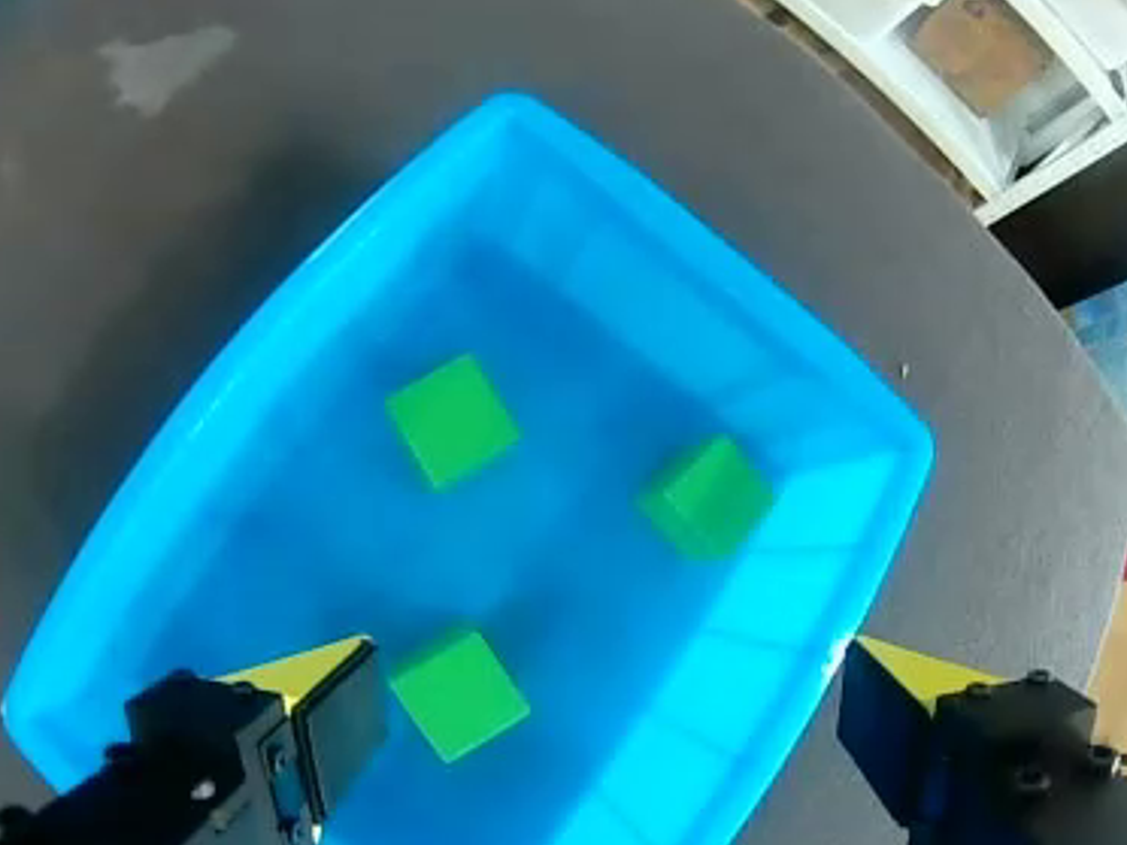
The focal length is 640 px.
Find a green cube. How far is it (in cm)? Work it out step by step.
Location: (449, 416)
Edges: (427, 377), (480, 469)
Apparent size = sqrt((480 - 427)^2 + (469 - 377)^2) = 106 px
True size ≈ 3.0 cm
Distance = focal length * true size / apparent size = 640 * 3.0 / 106 = 18.1 cm
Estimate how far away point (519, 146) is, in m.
0.167
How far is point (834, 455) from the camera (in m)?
0.206
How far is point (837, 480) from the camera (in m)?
0.201
